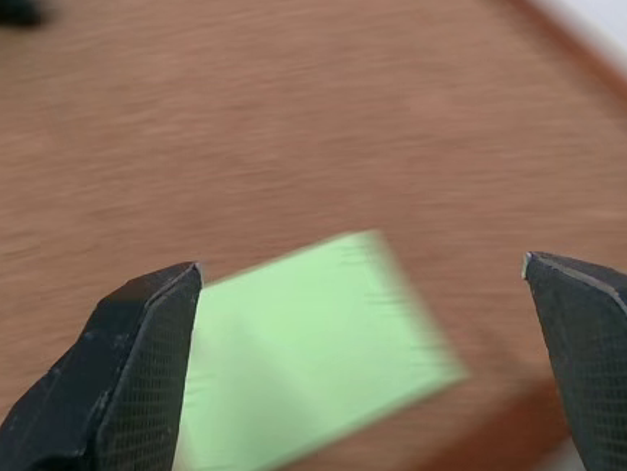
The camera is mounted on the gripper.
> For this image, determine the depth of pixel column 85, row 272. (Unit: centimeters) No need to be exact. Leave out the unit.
16
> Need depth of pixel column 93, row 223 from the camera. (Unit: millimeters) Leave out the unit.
172
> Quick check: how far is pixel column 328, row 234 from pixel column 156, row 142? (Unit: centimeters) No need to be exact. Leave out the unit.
7
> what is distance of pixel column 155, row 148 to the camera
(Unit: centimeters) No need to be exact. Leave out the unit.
19
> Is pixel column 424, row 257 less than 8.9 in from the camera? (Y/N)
Y.
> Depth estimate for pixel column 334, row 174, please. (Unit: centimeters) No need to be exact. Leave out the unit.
19
